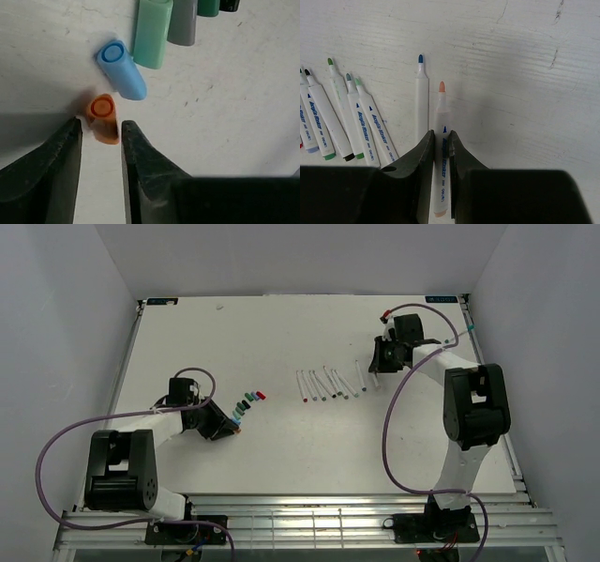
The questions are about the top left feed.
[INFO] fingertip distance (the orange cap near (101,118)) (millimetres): 9
